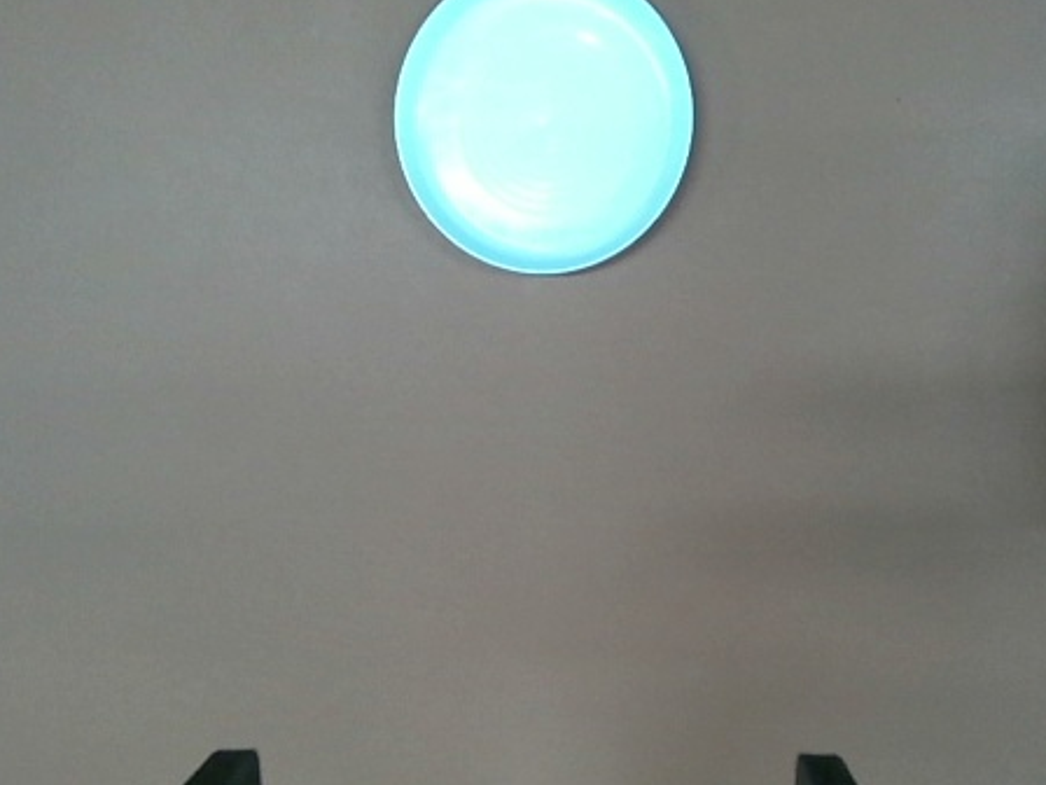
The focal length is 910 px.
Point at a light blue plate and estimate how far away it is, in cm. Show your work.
Position in the image: (545, 115)
Edge pixels: (395, 116), (694, 116)
Size in pixels = 694 - 395 = 299 px
Real size ~ 18.5 cm
Depth = focal length * real size / size in pixels = 910 * 18.5 / 299 = 56.3 cm
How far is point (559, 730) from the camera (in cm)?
65.8
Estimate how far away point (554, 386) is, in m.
0.607
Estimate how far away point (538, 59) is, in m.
0.558
